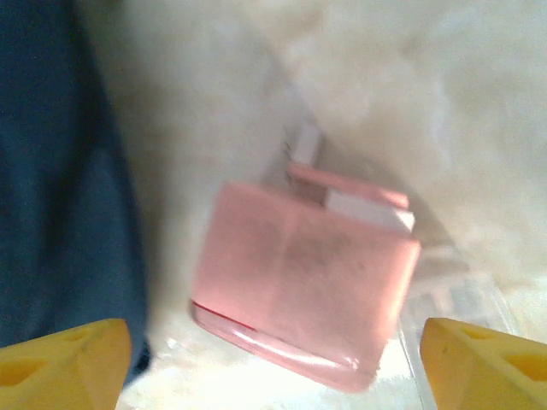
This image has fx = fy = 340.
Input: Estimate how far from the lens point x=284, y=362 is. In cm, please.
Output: Roughly 12.3cm.
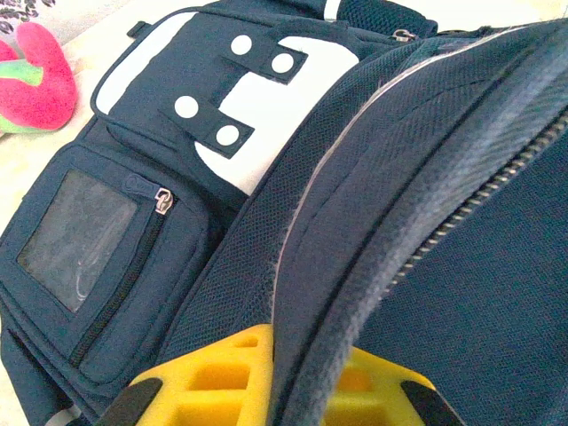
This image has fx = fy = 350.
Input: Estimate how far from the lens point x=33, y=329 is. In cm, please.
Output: Roughly 21.3cm.
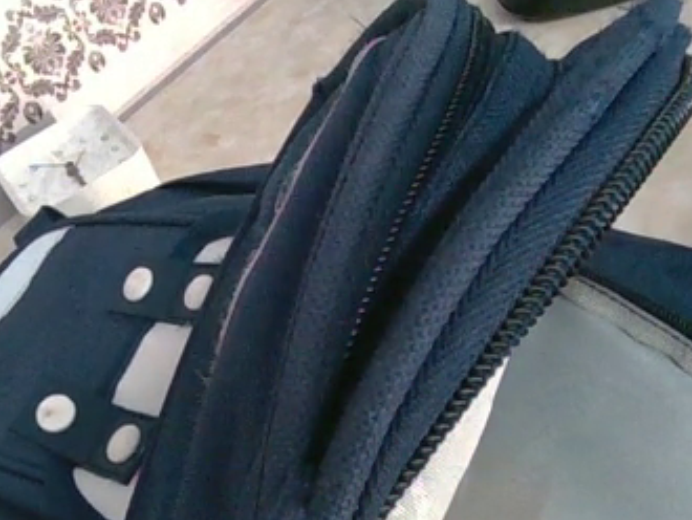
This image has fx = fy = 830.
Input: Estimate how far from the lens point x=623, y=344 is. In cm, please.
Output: Roughly 26.9cm.
